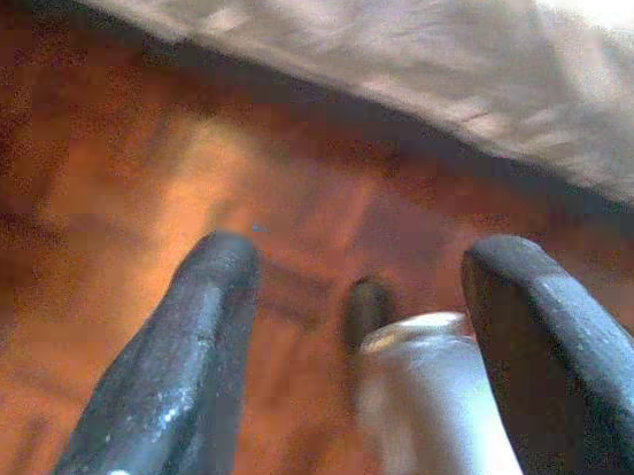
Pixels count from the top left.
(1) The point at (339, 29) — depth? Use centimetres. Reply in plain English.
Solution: Along the camera's viewing axis, the point at (339, 29) is 32.8 cm out.
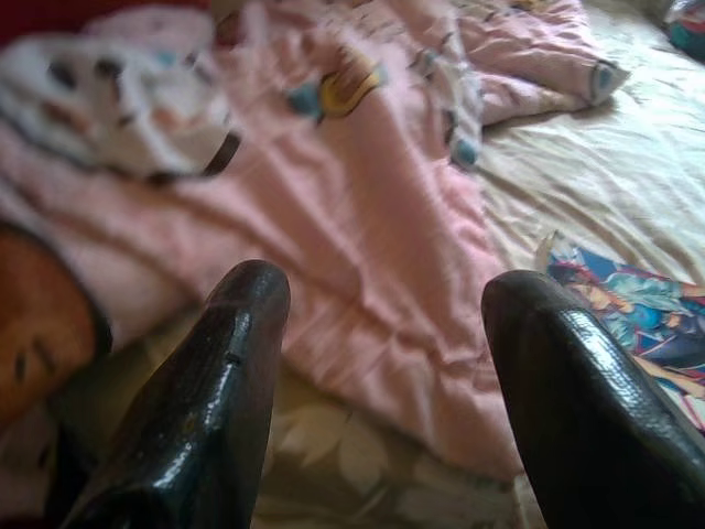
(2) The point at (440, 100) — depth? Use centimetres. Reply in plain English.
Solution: Along the camera's viewing axis, the point at (440, 100) is 44.2 cm out.
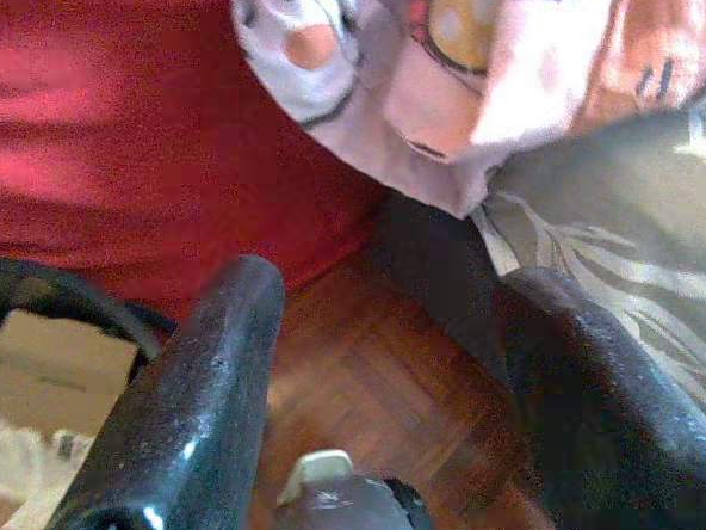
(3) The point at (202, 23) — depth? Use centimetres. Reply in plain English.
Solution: Along the camera's viewing axis, the point at (202, 23) is 25.5 cm out.
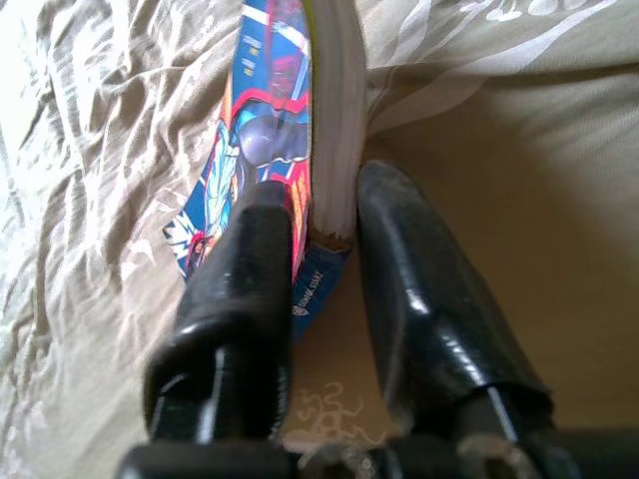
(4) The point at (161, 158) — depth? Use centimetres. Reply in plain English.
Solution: Along the camera's viewing axis, the point at (161, 158) is 29.0 cm out.
